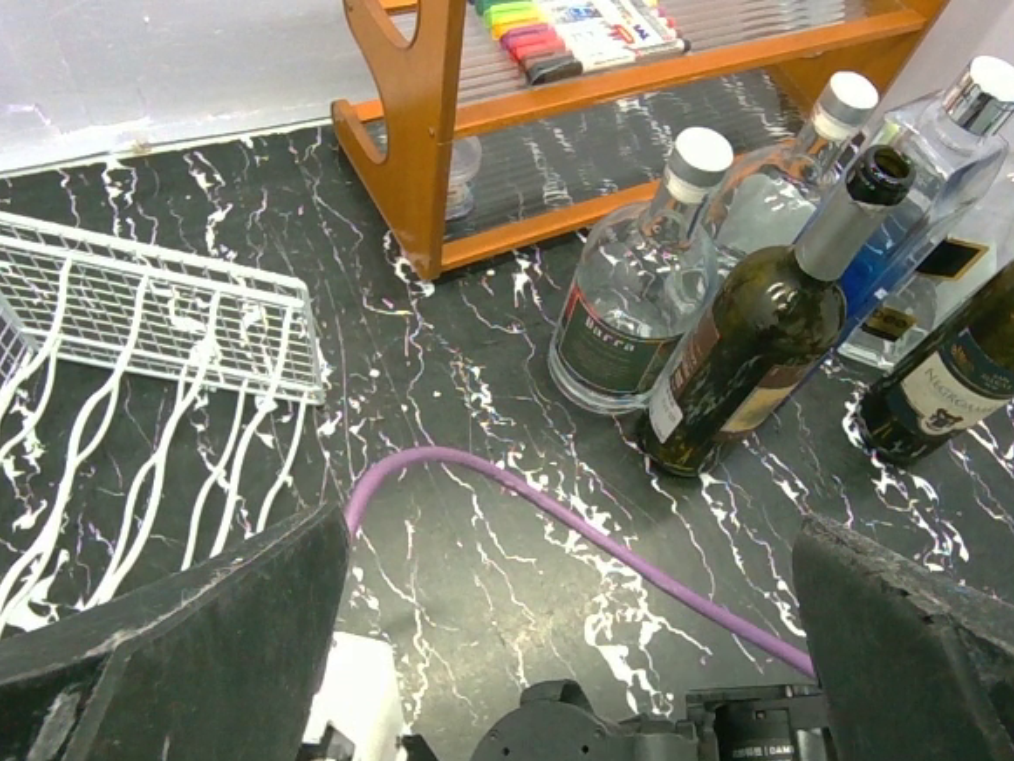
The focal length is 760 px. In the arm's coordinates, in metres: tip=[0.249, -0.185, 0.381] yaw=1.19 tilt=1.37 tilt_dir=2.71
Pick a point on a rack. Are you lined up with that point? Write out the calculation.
Rack: at (452, 91)
Going straight down, the gripper lands at: (431, 728)
Offset right in the picture ≈ -0.029 m, ignoring height (the point only appears right of the landing spot because of the viewpoint)
Offset up in the picture ≈ 0.332 m
Picture right, in the arm's axes = (cos(yaw), sin(yaw)) = (cos(1.19), sin(1.19)) = (0.372, 0.928)
Picture up, in the arm's axes = (-sin(yaw), cos(yaw)) = (-0.928, 0.372)
Move = offset right * picture right + offset up * picture up = -0.029 * (0.372, 0.928) + 0.332 * (-0.928, 0.372) = (-0.319, 0.097) m
Goal = tip + move = (0.249, -0.185) + (-0.319, 0.097) = (-0.070, -0.088) m
Length of the move = sqrt((-0.319)^2 + 0.097^2) = 0.333 m
Lined up (within 0.02 m)? 0.333 >= 0.02, so no
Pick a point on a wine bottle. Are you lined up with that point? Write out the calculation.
Wine bottle: at (767, 330)
Going straight down, the gripper lands at: (431, 728)
Offset right in the picture ≈ 0.156 m
Offset up in the picture ≈ 0.192 m
Picture right, in the arm's axes = (cos(yaw), sin(yaw)) = (cos(1.19), sin(1.19)) = (0.372, 0.928)
Picture up, in the arm's axes = (-sin(yaw), cos(yaw)) = (-0.928, 0.372)
Move = offset right * picture right + offset up * picture up = 0.156 * (0.372, 0.928) + 0.192 * (-0.928, 0.372) = (-0.120, 0.216) m
Goal = tip + move = (0.249, -0.185) + (-0.120, 0.216) = (0.129, 0.031) m
Length of the move = sqrt((-0.120)^2 + 0.216^2) = 0.247 m
Lined up (within 0.02 m)? 0.247 >= 0.02, so no
